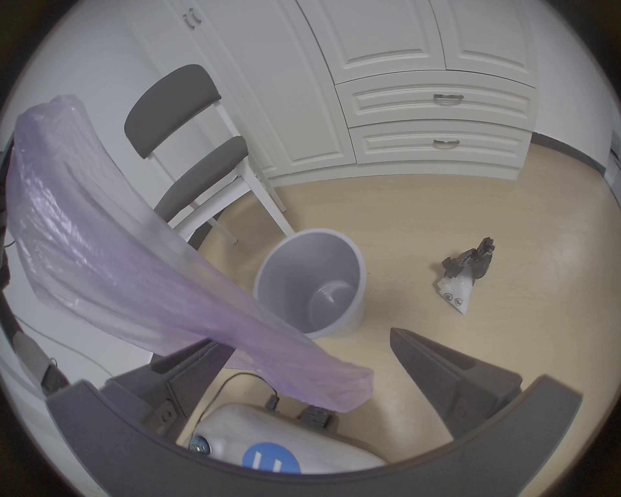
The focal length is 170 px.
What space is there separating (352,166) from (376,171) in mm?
120

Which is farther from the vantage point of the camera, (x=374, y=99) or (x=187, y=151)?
(x=187, y=151)

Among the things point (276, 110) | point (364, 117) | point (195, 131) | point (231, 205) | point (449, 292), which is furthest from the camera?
point (231, 205)

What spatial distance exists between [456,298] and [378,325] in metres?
0.22

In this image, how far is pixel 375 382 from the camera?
336mm

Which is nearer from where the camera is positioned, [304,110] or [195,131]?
[304,110]

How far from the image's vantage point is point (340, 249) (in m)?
0.36

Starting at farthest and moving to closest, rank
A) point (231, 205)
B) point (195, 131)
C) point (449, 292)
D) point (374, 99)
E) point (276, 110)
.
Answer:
point (231, 205) > point (195, 131) > point (276, 110) > point (374, 99) > point (449, 292)

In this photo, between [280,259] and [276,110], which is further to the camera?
[276,110]

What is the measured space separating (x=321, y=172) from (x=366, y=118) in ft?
1.23

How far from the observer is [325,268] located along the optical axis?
1.539 ft

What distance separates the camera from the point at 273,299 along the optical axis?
0.38 metres

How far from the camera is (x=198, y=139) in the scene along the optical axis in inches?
31.12

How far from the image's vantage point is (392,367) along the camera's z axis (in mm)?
342

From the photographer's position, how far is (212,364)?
63 mm

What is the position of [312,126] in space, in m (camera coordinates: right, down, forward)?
(0.010, -0.539, 0.635)

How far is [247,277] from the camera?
2.304ft

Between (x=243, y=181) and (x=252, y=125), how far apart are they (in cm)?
59.4

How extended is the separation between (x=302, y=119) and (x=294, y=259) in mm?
620

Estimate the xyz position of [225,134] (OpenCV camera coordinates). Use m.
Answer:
(-0.477, -0.643, 0.769)

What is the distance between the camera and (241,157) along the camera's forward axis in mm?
303

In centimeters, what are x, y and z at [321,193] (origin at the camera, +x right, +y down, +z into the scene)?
(5.5, -29.0, 84.5)

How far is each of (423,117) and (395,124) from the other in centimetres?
11.1
